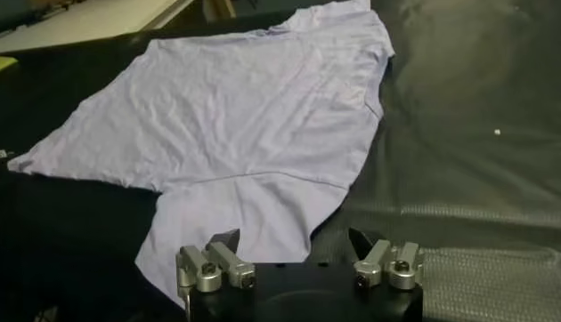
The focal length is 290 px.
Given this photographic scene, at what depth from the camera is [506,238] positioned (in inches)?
8.47

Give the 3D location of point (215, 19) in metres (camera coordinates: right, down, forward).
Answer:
(-0.295, -0.640, 1.328)

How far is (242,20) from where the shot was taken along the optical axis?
0.64 meters

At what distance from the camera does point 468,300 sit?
0.20 meters

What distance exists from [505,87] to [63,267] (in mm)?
512

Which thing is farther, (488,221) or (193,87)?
(193,87)

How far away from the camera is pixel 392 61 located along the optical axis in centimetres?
39.9

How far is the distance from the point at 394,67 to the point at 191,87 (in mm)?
310

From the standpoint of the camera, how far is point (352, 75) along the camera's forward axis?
0.40m

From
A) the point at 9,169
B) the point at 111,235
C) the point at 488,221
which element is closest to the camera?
the point at 488,221

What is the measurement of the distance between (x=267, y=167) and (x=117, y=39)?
0.70 meters

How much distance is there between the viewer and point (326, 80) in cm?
40.1

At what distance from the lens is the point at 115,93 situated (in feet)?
1.76

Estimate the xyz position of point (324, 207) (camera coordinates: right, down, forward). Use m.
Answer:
(0.041, 0.043, 0.272)

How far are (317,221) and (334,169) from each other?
0.06 metres

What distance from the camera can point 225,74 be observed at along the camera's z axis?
478 millimetres

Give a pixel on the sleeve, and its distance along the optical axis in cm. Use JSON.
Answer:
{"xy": [236, 220], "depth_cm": 29.0}

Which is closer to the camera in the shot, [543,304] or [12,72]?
[543,304]
